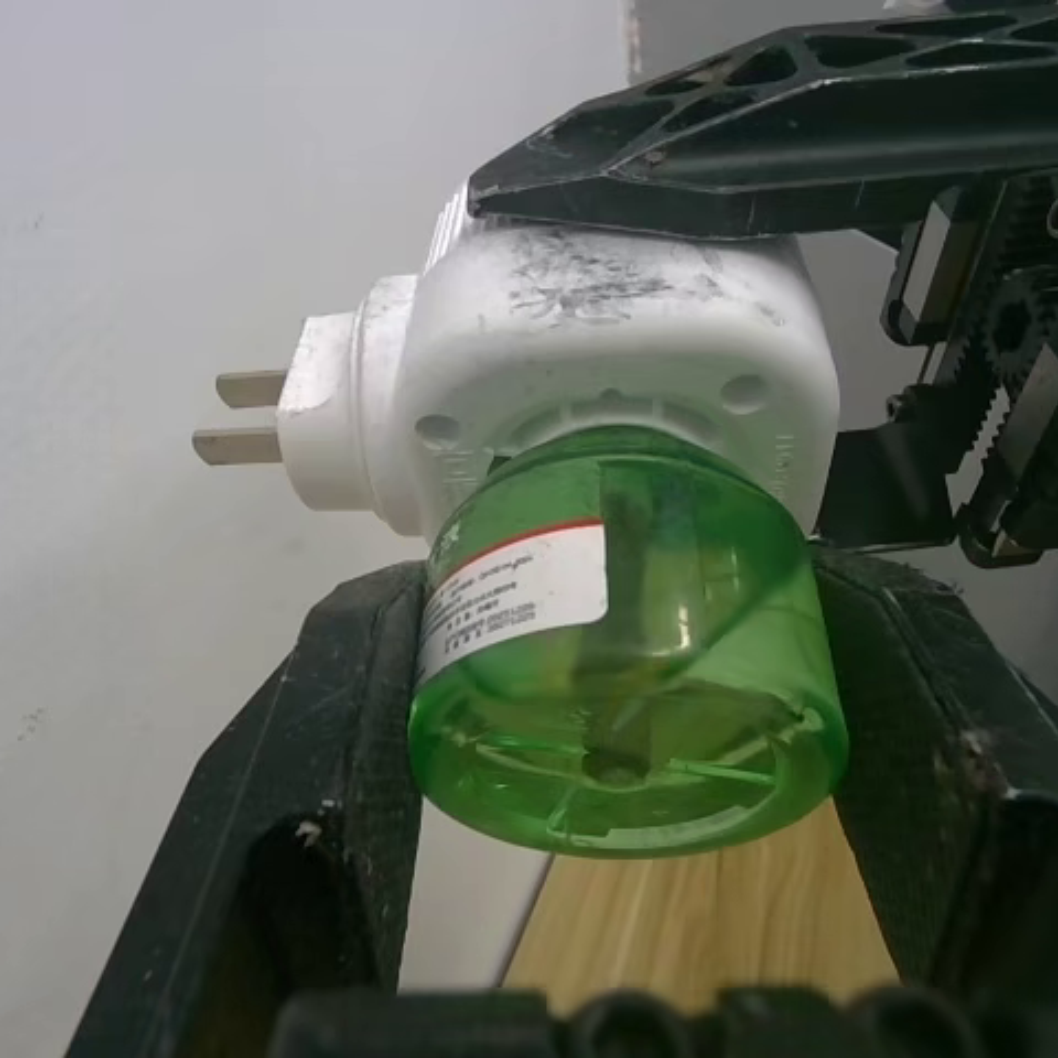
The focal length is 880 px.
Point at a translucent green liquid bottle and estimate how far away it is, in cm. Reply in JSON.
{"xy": [620, 653], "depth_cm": 7.1}
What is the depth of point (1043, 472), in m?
0.11
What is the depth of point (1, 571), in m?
0.23
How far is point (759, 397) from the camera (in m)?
0.09
